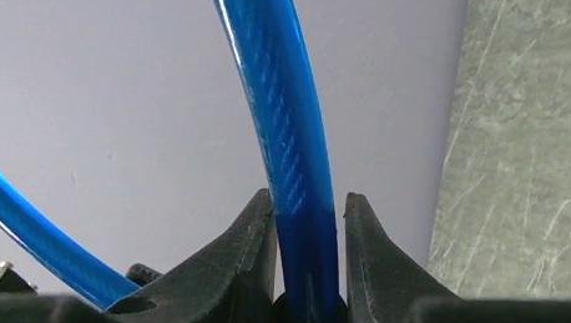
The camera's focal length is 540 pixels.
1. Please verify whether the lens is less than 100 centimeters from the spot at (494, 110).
yep
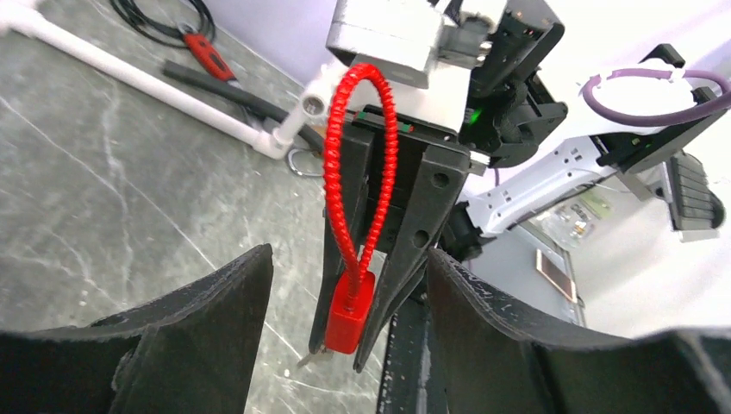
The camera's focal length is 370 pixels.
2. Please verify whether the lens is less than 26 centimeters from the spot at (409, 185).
yep
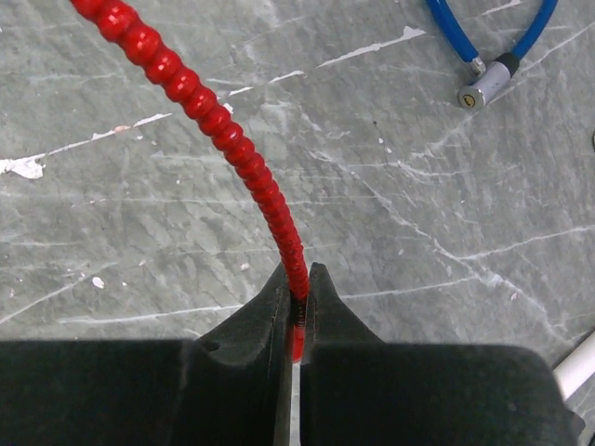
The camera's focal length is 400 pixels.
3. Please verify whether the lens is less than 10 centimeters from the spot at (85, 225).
nope
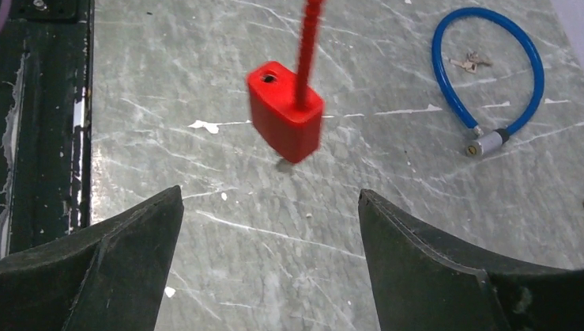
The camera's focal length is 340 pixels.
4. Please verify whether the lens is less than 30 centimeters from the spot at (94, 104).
nope
